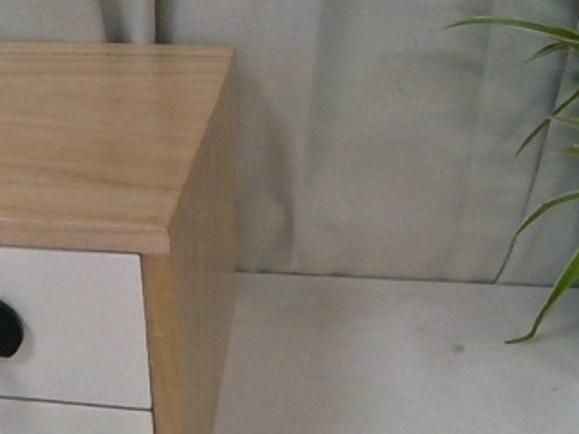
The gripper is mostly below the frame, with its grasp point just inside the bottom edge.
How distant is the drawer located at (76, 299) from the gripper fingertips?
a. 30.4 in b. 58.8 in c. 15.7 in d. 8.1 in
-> d
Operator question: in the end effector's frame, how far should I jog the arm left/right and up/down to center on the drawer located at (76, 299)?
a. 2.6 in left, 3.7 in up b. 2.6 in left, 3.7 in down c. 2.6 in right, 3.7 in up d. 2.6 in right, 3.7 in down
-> b
